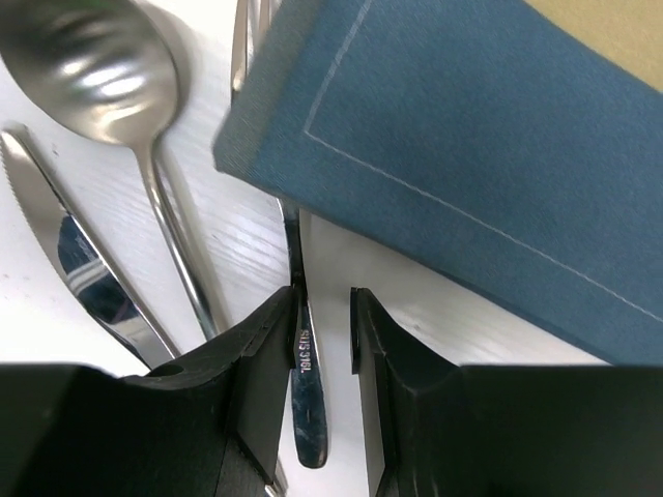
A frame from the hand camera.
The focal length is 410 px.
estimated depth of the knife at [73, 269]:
155 millimetres.
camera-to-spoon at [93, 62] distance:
113 millimetres.
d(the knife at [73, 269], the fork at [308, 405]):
106 millimetres.
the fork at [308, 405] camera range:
167 millimetres.
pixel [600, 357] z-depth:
151 millimetres.
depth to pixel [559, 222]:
134 millimetres.
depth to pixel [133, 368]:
170 millimetres.
